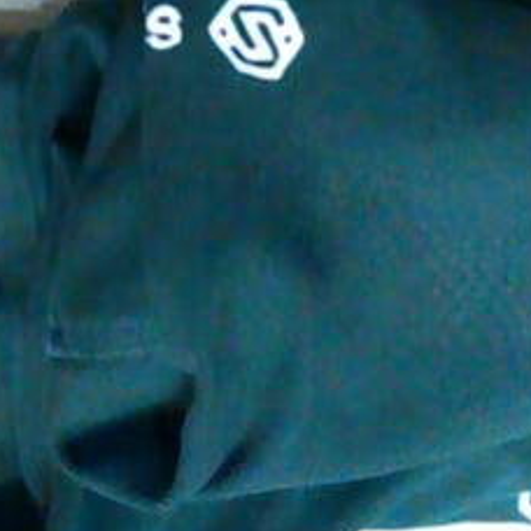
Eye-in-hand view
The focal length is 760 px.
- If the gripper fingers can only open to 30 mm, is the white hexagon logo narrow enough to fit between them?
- Yes.
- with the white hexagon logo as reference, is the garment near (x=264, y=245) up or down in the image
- Down.
